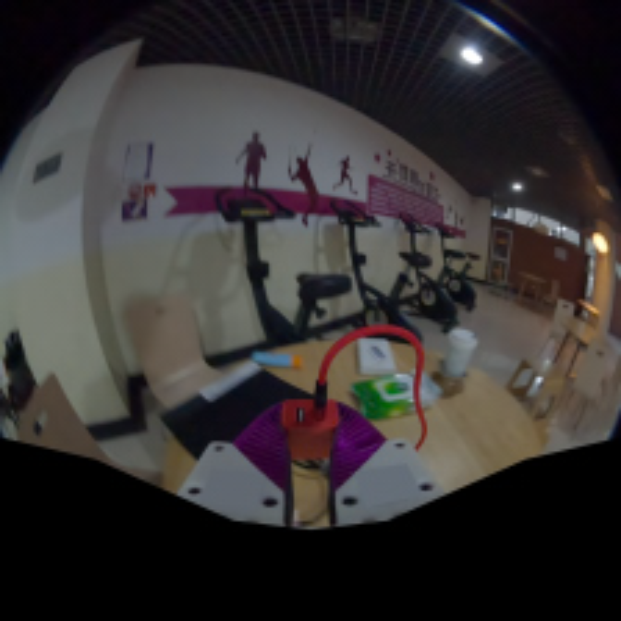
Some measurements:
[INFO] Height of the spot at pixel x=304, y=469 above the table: 0 millimeters
